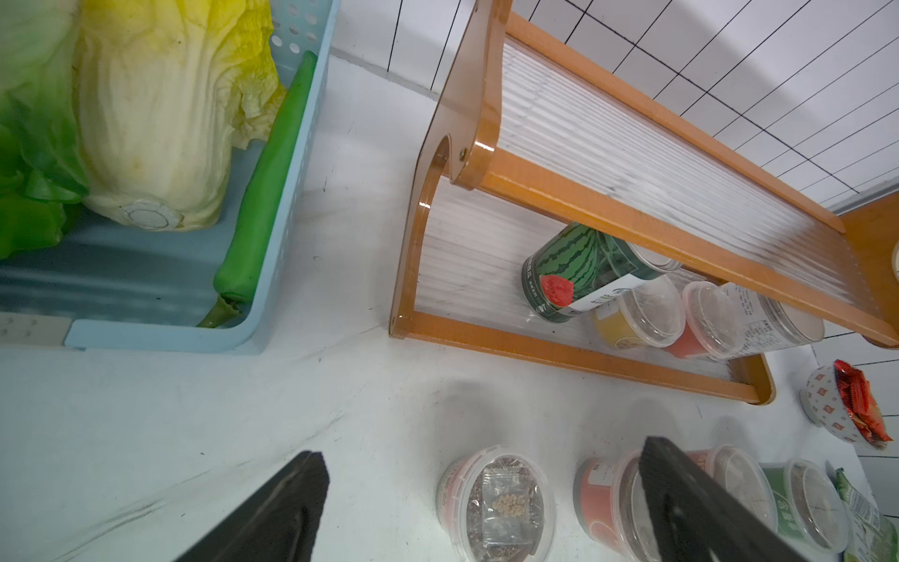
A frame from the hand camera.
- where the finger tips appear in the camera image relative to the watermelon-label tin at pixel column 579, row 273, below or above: below
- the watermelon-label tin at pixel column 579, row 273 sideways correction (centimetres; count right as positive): 9.5
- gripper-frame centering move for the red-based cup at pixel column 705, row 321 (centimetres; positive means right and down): [25.4, 9.4]
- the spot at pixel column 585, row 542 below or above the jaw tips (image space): below
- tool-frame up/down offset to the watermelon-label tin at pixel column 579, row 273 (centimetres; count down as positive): 2.0
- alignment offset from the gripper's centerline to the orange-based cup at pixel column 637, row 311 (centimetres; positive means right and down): [16.3, 6.6]
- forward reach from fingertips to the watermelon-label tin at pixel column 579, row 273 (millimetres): 165
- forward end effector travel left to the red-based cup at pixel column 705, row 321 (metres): 0.211
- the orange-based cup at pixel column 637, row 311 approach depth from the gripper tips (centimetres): 18.4
